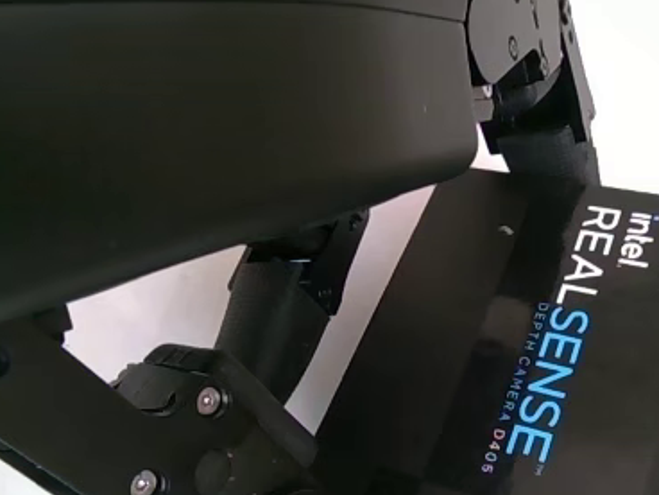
distance camera pixel (645, 51)
Answer:
0.243 m, roughly.
how far away is pixel (643, 40) from the camera in this shot
Answer:
0.245 m, roughly.
From where this photo was taken, how far away is pixel (631, 63)?
Answer:
Pixel (631, 63) sits about 0.242 m away.
What's the distance from my viewpoint to pixel (654, 56)?
Answer:
I'd say 0.242 m.
What is the true 3D distance from pixel (643, 40) to pixel (654, 56)?
Answer:
0.008 m
